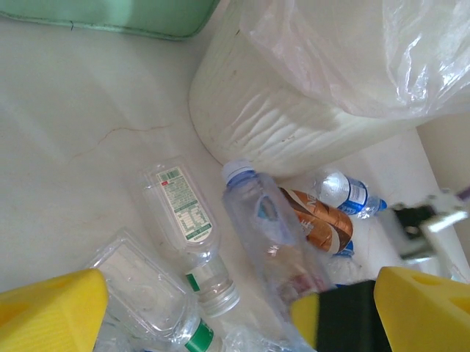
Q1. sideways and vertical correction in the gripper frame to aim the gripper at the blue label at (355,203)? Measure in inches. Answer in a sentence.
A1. The in-plane displacement from the gripper axis to the blue label at (355,203) amounts to 6.7 in to the right and 5.8 in down.

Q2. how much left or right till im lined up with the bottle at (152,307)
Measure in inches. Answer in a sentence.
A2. Measured left/right from the fingertips, the bottle at (152,307) sits 2.8 in to the left.

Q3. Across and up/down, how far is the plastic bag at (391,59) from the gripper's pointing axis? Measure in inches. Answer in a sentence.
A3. To line the gripper up with the plastic bag at (391,59) in its own frame, it should move 3.5 in to the right and 2.4 in up.

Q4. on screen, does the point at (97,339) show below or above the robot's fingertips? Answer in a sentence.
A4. In the frame, the point at (97,339) is below the robot's fingertips.

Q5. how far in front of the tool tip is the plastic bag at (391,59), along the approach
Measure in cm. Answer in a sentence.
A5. The remaining forward travel before the fingers are even with the plastic bag at (391,59) is 11.5 cm.

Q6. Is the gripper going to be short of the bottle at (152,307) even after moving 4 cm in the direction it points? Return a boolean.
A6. true

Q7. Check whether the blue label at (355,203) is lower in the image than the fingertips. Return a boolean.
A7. False.

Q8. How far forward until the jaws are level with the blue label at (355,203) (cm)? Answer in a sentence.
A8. The along-axis distance from the fingertips to the blue label at (355,203) works out to 29.2 cm.

